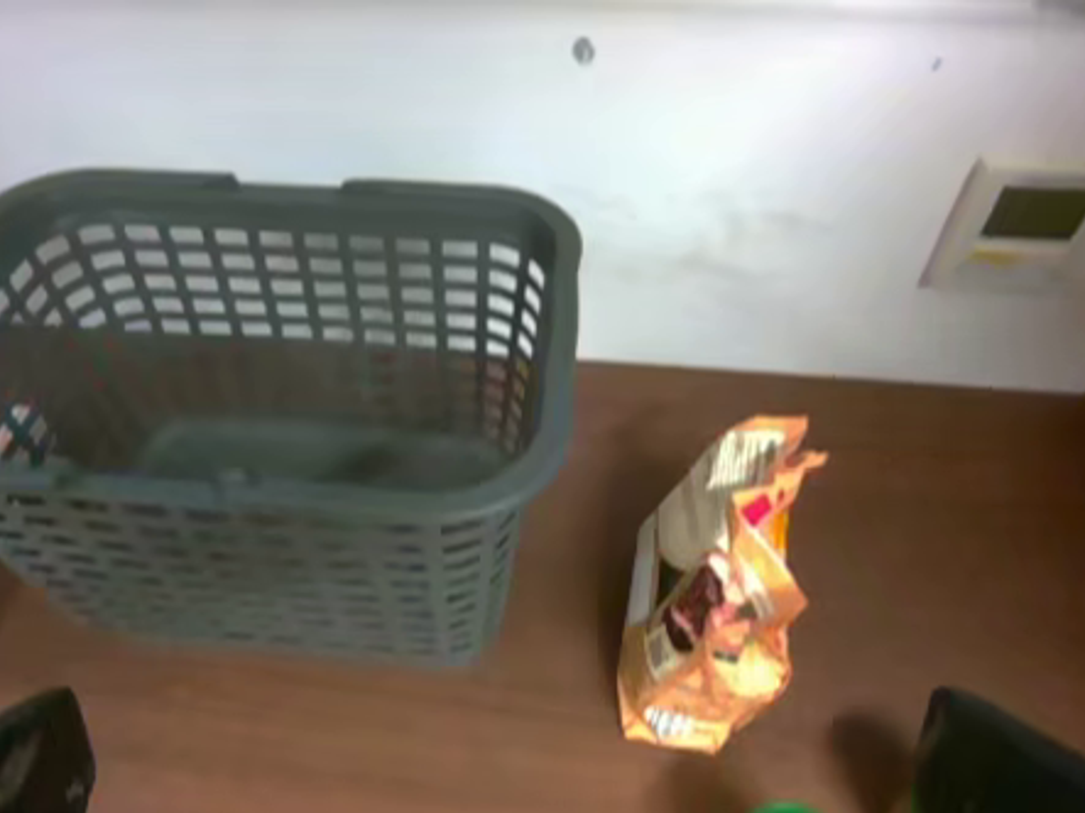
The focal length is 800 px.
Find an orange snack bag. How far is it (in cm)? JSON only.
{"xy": [718, 601], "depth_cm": 50.1}
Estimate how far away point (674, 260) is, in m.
0.771
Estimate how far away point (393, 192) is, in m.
0.598
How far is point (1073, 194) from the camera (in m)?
0.671
